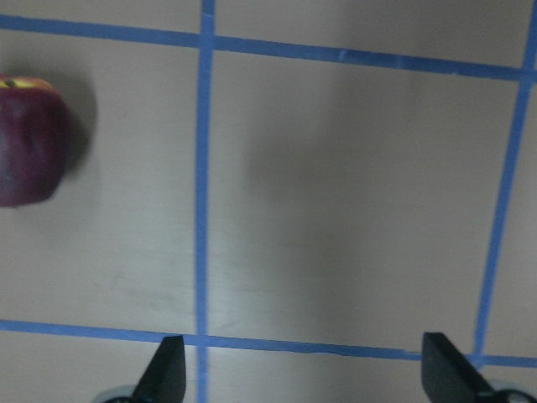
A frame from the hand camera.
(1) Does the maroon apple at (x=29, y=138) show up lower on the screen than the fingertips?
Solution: No.
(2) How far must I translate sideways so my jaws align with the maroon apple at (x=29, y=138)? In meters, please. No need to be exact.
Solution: It comes to 0.16 meters to the left.
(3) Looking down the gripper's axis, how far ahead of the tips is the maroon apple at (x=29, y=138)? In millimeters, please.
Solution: I'd say 89 millimeters.
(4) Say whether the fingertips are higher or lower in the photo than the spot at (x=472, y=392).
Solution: The fingertips are higher in the photo.
